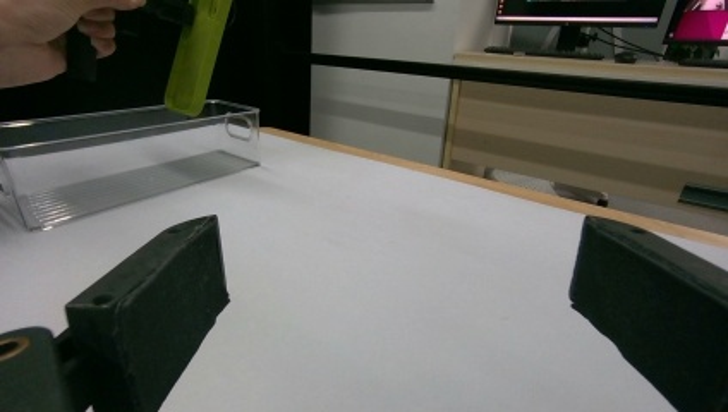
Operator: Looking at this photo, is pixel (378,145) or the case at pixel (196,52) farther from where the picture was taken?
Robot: Pixel (378,145), I'd say.
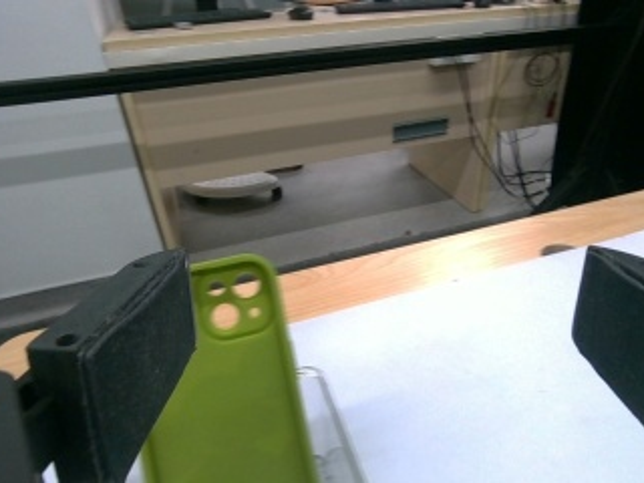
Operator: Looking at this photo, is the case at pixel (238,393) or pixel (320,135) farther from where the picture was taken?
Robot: Pixel (320,135), I'd say.
